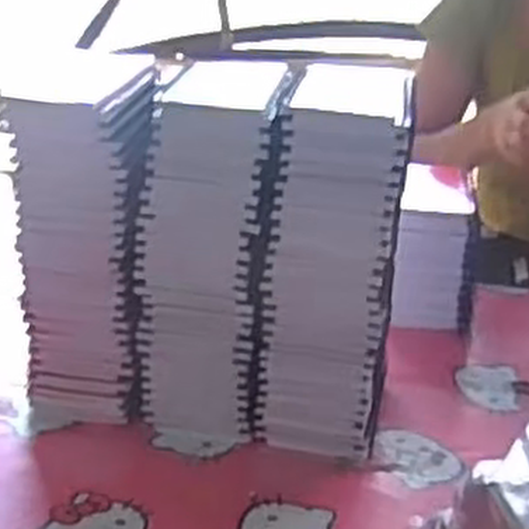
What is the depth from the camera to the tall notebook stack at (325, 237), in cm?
82.4
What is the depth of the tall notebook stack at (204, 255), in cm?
83.8
